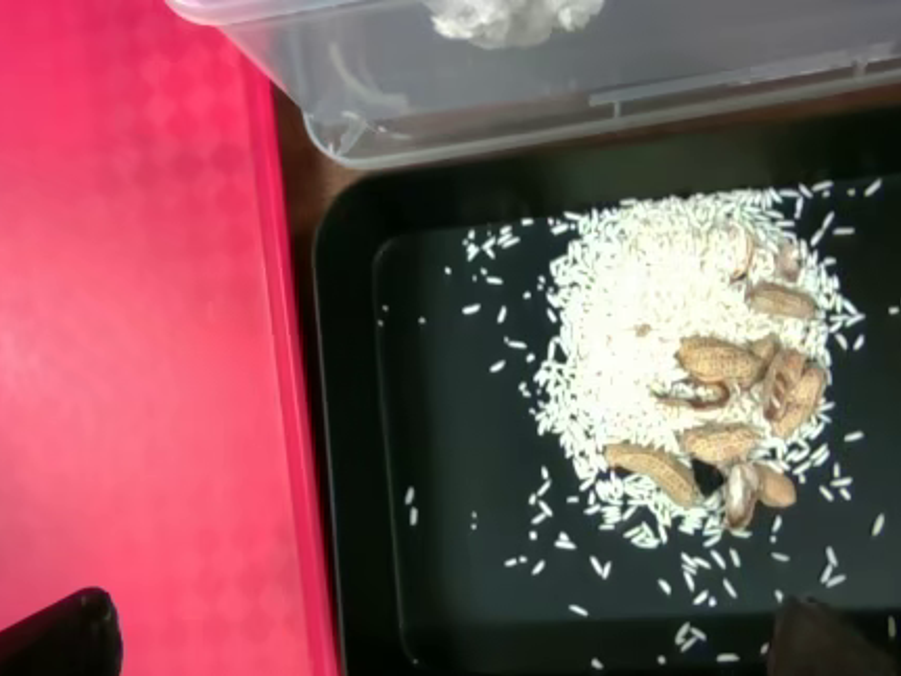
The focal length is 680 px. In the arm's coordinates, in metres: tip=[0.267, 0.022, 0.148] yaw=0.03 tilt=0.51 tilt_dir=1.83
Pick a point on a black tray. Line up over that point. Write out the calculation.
Black tray: at (431, 547)
Spot straight below the gripper: (497, 499)
Offset right in the picture ≈ -0.024 m
Offset up in the picture ≈ -0.017 m
Picture right, in the arm's axes = (cos(yaw), sin(yaw)) = (cos(0.03), sin(0.03)) = (1.000, 0.030)
Picture up, in the arm's axes = (-sin(yaw), cos(yaw)) = (-0.030, 1.000)
Move = offset right * picture right + offset up * picture up = -0.024 * (1.000, 0.030) + (-0.017) * (-0.030, 1.000) = (-0.023, -0.018) m
Target = tip + move = (0.267, 0.022) + (-0.023, -0.018) = (0.244, 0.004) m
Distance to move = sqrt((-0.023)^2 + (-0.018)^2) = 0.029 m
Lined up to begin with (within 0.02 m)? 0.029 >= 0.02, so no
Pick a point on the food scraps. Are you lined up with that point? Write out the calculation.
Food scraps: at (701, 388)
Spot straight below the gripper: (497, 499)
Offset right in the picture ≈ 0.070 m
Offset up in the picture ≈ 0.041 m
Picture right, in the arm's axes = (cos(yaw), sin(yaw)) = (cos(0.03), sin(0.03)) = (1.000, 0.030)
Picture up, in the arm's axes = (-sin(yaw), cos(yaw)) = (-0.030, 1.000)
Move = offset right * picture right + offset up * picture up = 0.070 * (1.000, 0.030) + 0.041 * (-0.030, 1.000) = (0.069, 0.043) m
Target = tip + move = (0.267, 0.022) + (0.069, 0.043) = (0.336, 0.065) m
Distance to move = sqrt(0.069^2 + 0.043^2) = 0.081 m
Lined up (within 0.02 m)? 0.081 >= 0.02, so no
